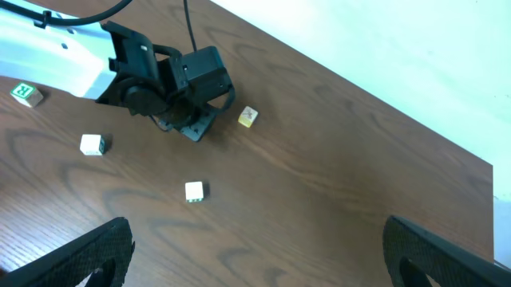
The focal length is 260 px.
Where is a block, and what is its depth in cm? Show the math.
Location: (27, 95)
Edge pixels: (20, 101), (34, 87)
Span in pixels = √((34 - 20)² + (101 - 87)²) = 20 px
Actual span ≈ 3.5 cm
Depth = focal length × actual span / span in pixels = 260 × 3.5 / 20 = 45.5 cm
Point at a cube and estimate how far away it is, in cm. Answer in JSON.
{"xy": [249, 114], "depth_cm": 57.0}
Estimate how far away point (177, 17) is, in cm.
67.7
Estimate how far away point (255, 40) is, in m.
0.712
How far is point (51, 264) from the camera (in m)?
0.063
